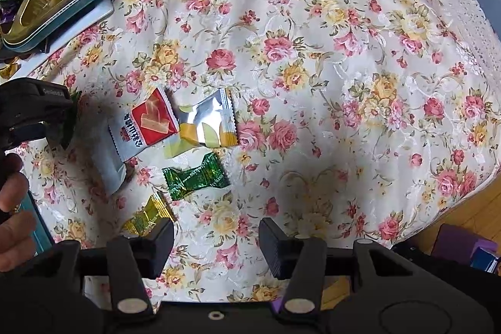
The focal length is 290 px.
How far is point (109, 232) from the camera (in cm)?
29.0
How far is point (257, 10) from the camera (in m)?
0.254
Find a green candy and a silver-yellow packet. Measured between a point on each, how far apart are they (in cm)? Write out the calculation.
Green candy: at (194, 176), depth ≈ 25.4 cm
Silver-yellow packet: at (209, 126), depth ≈ 25.0 cm
Gap across the image ≈ 4.6 cm
Depth gap = 25.4 − 25.0 = 0.4 cm
Distance = √(gap across the image² + depth gap²) = √(4.6² + 0.4²) = 4.6 cm
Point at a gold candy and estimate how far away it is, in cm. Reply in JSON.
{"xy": [148, 216], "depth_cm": 27.4}
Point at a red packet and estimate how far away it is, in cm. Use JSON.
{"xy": [146, 128], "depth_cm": 26.5}
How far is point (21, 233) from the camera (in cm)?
14.9
